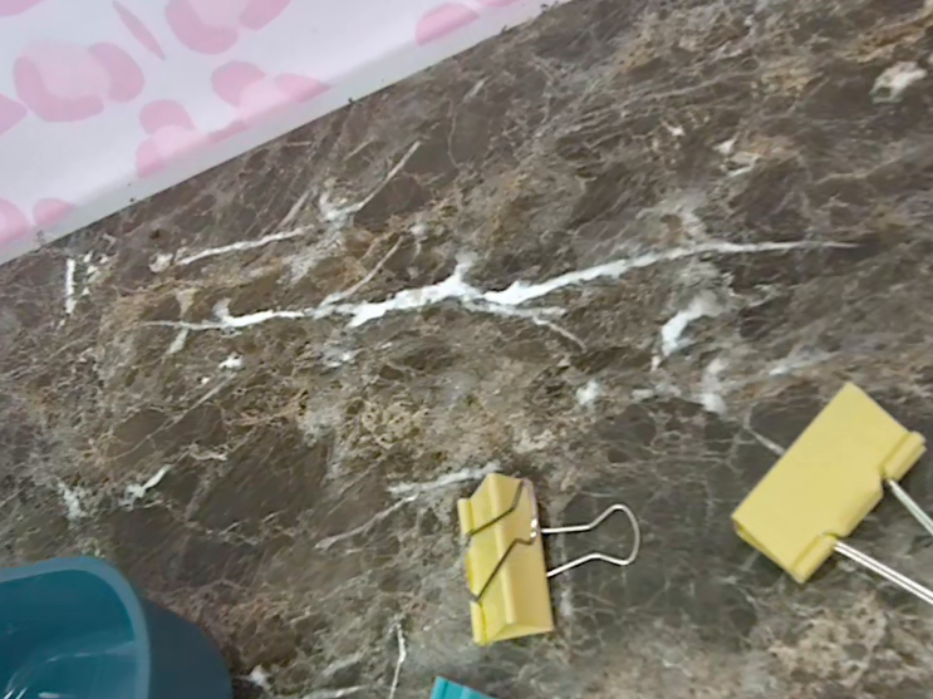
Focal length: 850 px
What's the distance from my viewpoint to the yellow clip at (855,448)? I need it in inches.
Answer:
9.7
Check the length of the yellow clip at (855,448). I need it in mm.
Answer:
52
